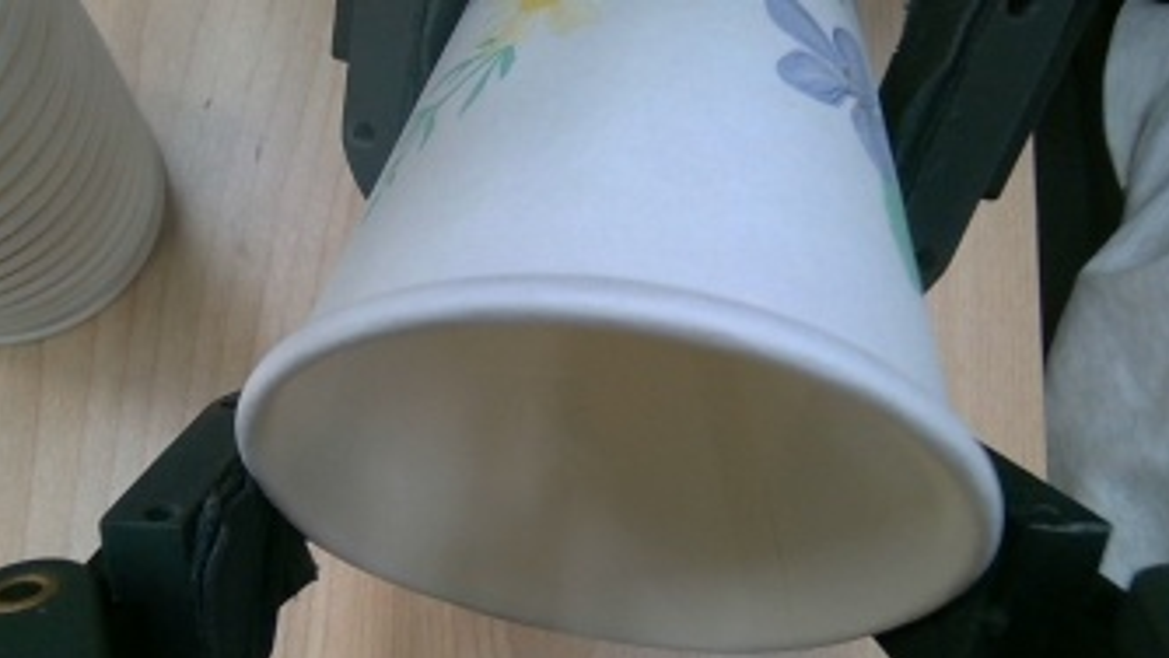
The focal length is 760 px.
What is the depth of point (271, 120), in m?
0.185
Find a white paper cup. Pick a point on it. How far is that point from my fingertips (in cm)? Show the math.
Where the fingertips would meet: at (544, 470), depth ≈ 11.4 cm
White paper cup: at (579, 299), depth ≈ 5.1 cm
Forward = object depth - fingertip depth = 5.1 - 11.4 = -6.3 cm
Right of the fingertips ≈ -0.3 cm
Down from the fingertips ≈ -1.6 cm
Distance = sqrt(forward^2 + right^2 + down^2) = sqrt((-6.3)^2 + (-0.3)^2 + (-1.6)^2) = 6.5 cm
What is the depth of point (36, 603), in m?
0.067
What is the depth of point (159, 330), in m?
0.173
